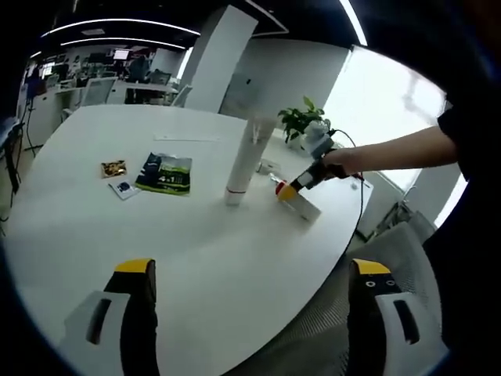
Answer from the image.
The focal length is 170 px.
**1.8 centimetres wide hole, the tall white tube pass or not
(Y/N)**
N.

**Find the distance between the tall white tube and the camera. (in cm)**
About 26.8 centimetres.

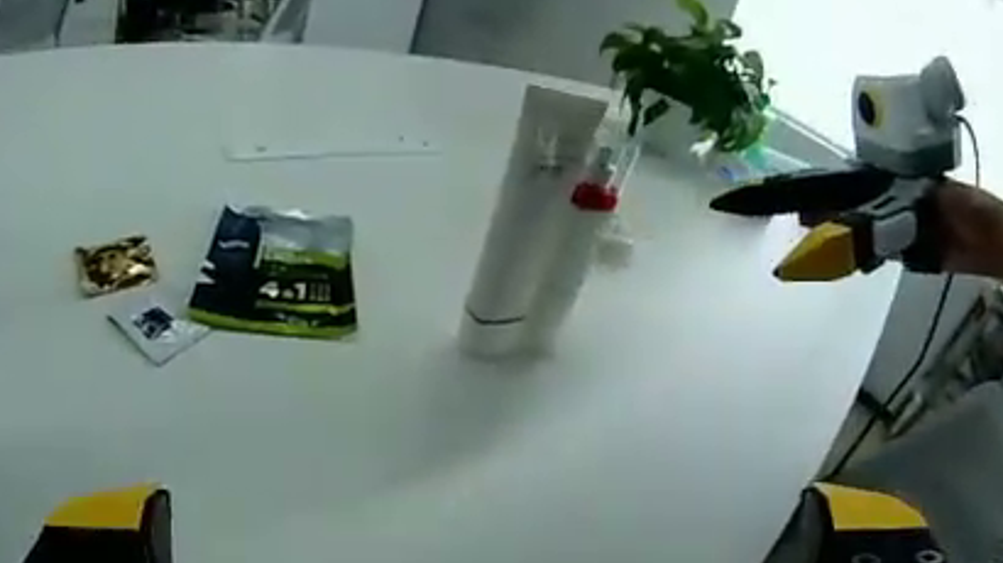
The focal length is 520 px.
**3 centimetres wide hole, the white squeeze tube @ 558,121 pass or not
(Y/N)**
N.

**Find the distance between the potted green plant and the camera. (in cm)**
About 95.3 centimetres.

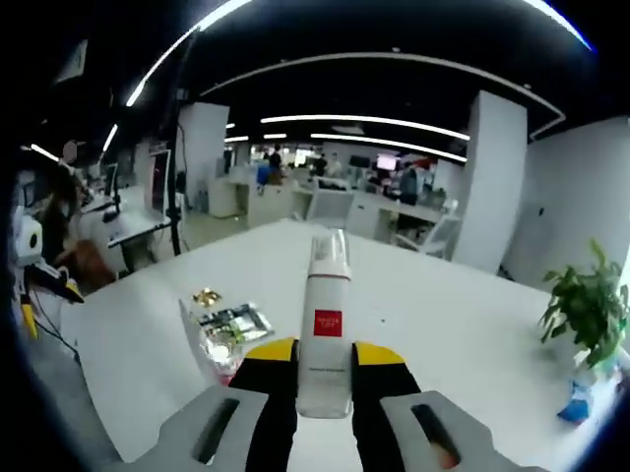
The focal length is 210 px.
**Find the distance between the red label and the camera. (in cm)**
About 10.6 centimetres.

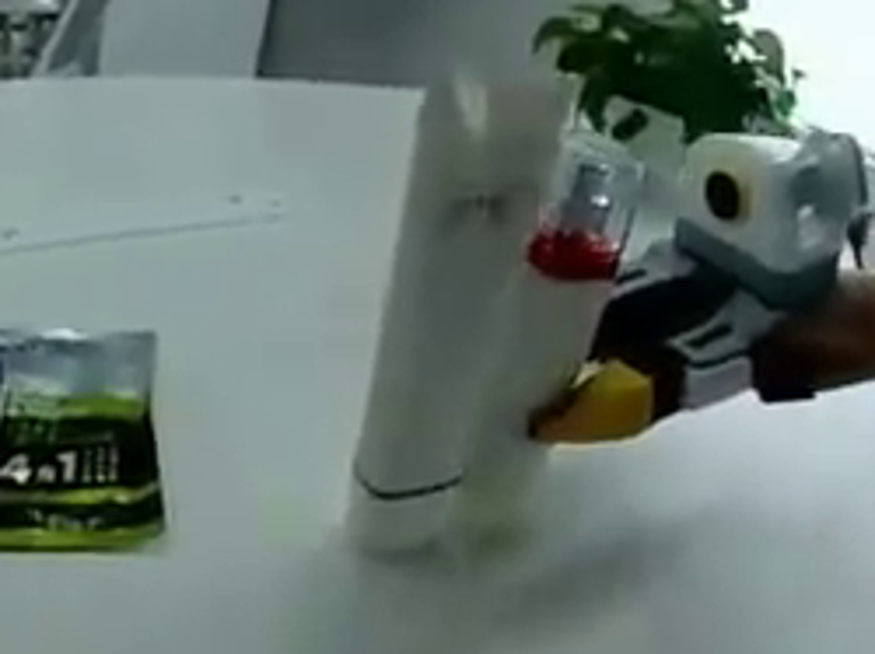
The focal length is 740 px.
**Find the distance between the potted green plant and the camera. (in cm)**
About 88.7 centimetres.

